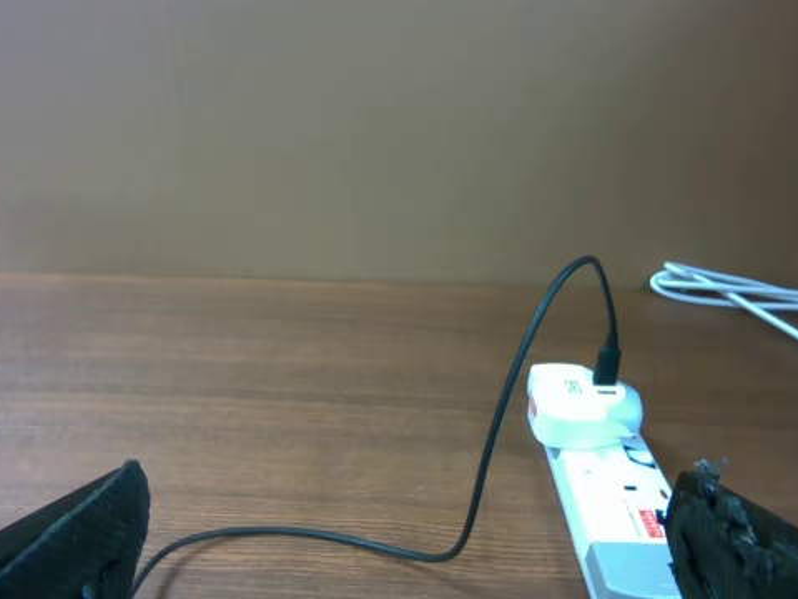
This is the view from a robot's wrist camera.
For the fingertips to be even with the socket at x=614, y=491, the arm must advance 170 mm.
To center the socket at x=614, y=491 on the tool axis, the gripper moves 120 mm right and 164 mm down.
